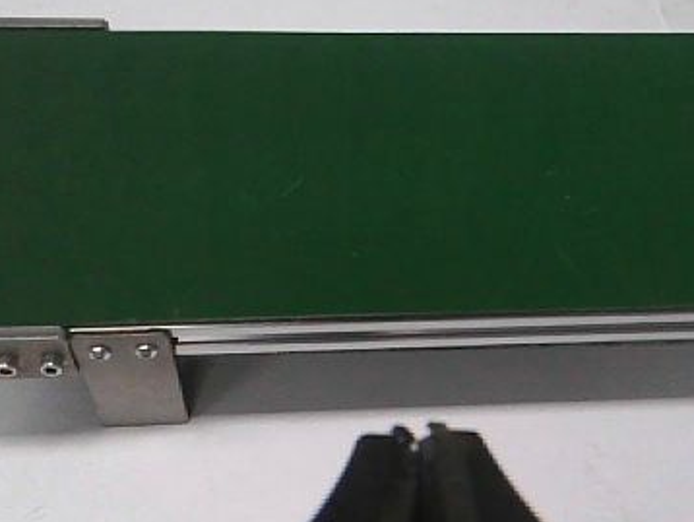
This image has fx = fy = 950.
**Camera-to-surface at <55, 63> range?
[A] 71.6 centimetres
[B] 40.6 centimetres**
B

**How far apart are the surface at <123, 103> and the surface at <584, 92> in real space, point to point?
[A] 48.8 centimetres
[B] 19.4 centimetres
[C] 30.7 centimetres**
B

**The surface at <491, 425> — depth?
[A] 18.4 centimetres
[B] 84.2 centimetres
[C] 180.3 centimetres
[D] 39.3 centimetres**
D

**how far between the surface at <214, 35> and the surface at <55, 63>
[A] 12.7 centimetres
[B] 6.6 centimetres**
B

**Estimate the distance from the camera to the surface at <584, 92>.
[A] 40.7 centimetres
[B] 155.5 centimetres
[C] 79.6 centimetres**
A

